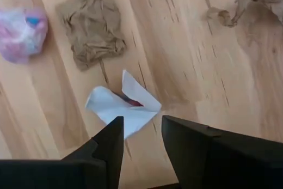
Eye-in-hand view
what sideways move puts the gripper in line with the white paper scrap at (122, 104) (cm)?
Something like 1.4 centimetres to the left.

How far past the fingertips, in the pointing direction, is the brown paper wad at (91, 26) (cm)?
9.4 centimetres from the fingertips.

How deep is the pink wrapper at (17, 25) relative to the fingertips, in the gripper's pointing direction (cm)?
8.5 centimetres ahead.

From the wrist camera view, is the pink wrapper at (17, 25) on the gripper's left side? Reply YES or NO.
YES

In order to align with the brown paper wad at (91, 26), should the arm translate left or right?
I'm going with left.

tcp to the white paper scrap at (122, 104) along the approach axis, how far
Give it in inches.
Approx. 3.0 inches.

